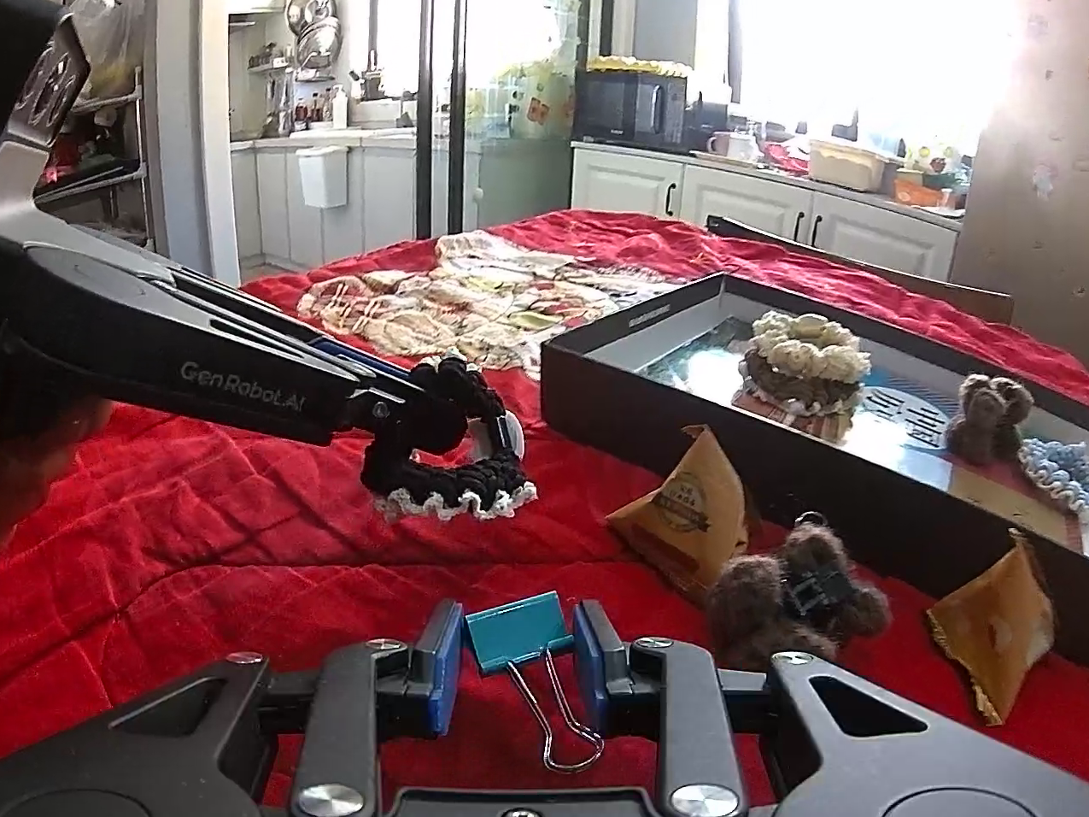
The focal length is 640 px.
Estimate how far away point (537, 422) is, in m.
0.313
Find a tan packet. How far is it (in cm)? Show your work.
Pixel: (687, 526)
Endpoints: (651, 564), (734, 469)
Apparent size = √((734 − 651)² + (564 − 469)²) = 126 px
Real size ≈ 4.4 cm
Depth = focal length × real size ÷ apparent size = 640 × 4.4 ÷ 126 = 22.3 cm
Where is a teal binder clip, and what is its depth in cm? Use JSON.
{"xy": [512, 634], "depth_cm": 13.2}
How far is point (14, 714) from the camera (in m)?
0.140
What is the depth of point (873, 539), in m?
0.215
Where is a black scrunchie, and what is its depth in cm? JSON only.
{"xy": [388, 468], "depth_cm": 19.9}
